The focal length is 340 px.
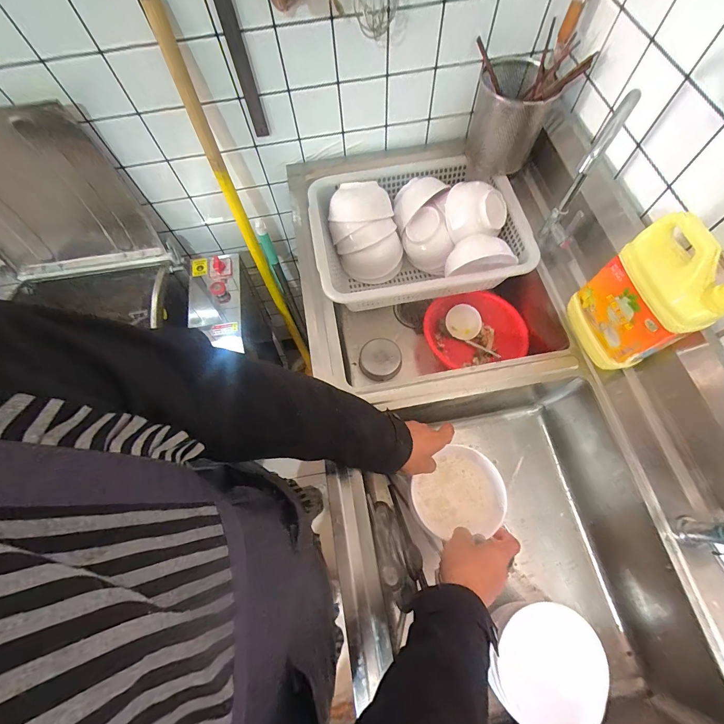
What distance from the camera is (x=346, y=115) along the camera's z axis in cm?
77.3

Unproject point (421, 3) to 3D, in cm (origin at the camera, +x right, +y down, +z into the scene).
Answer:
(10.9, -66.1, 63.6)

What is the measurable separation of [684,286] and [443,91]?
633 mm

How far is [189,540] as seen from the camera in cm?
24.5

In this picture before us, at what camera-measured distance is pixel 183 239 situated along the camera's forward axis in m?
1.008

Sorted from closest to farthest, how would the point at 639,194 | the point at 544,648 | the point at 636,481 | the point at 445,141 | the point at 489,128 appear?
the point at 544,648, the point at 636,481, the point at 639,194, the point at 489,128, the point at 445,141

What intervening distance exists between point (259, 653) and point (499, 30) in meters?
1.057

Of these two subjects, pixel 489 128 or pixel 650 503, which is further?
pixel 489 128

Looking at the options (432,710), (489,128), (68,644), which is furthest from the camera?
(489,128)

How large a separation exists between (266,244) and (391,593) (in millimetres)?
816

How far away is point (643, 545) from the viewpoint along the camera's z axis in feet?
1.980

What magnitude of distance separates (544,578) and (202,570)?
66.4 centimetres

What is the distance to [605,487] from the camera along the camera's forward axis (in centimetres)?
61.8

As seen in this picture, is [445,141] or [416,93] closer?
[416,93]

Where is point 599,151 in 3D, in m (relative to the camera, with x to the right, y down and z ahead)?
(0.305, -0.271, 0.442)

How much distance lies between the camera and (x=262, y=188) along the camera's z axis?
0.904 metres

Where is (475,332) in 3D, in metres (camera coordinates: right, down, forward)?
(0.279, -0.074, 0.847)

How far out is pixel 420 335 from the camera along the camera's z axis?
874 mm

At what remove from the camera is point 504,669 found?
0.477 metres

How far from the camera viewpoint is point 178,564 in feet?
0.739

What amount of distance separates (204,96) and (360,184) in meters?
0.337

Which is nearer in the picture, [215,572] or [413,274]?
[215,572]

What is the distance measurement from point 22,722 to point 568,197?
83.7 cm
